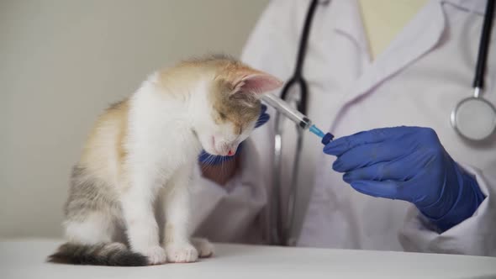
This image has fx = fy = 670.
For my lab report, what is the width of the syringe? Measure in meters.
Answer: 0.012
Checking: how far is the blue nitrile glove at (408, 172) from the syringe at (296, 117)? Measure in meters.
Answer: 0.130
